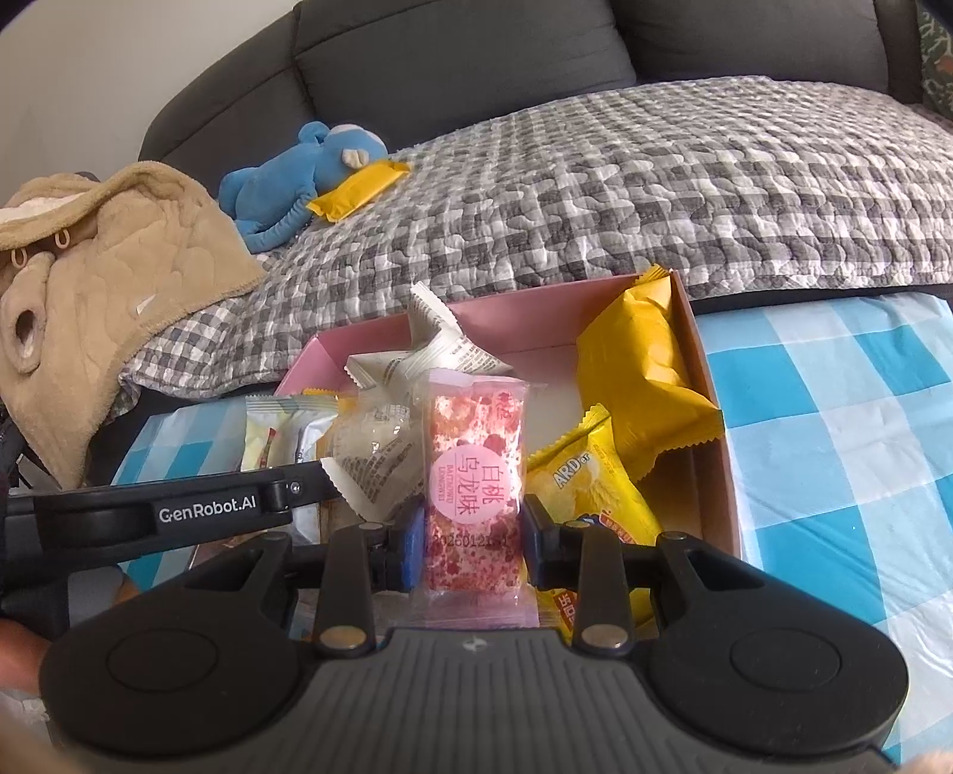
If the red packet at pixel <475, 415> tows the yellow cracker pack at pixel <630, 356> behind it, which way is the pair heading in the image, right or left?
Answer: left
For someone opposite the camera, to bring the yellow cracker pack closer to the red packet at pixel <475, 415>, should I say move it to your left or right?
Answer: right
